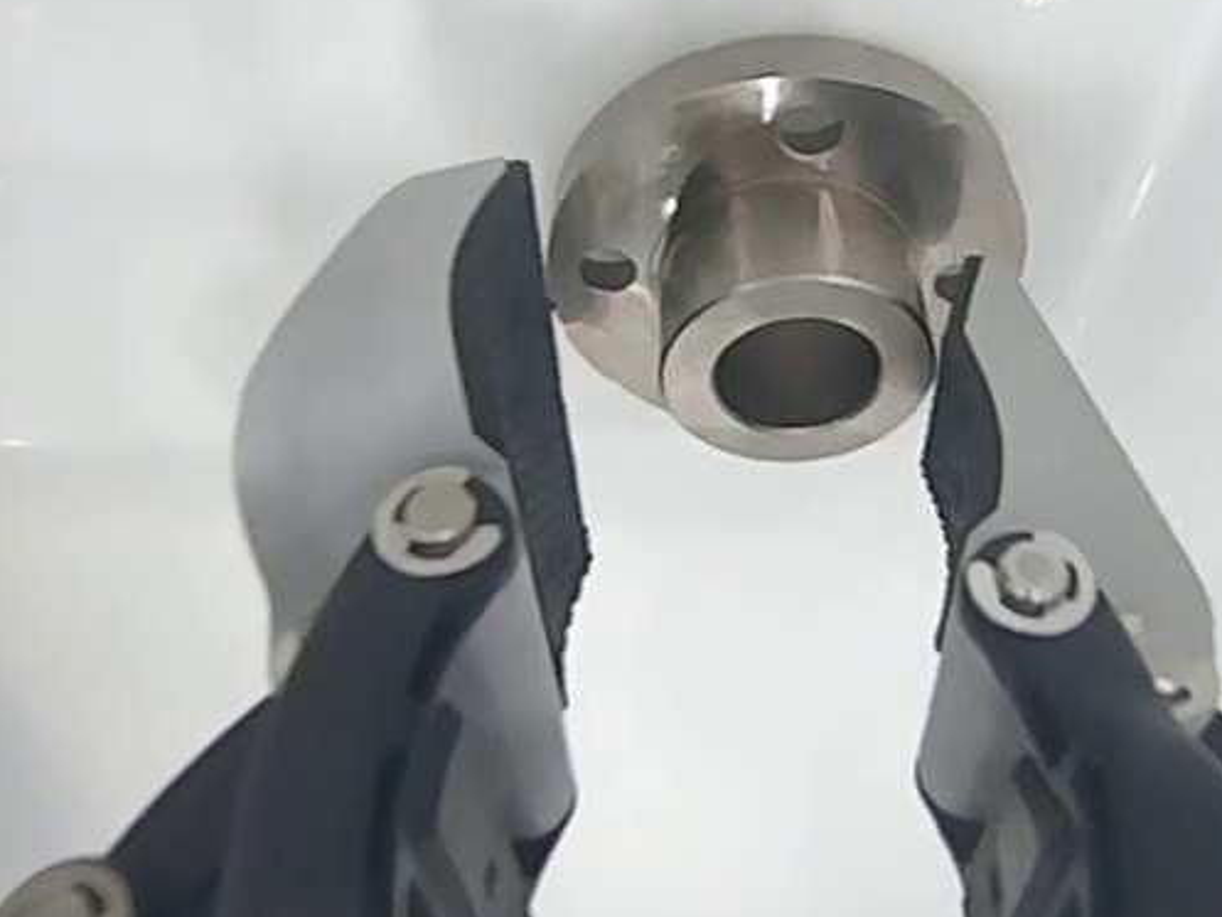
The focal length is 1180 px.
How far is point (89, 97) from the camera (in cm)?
12.3
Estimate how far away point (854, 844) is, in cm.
29.7
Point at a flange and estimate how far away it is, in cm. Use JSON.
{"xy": [763, 220], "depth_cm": 12.3}
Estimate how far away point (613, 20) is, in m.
0.121
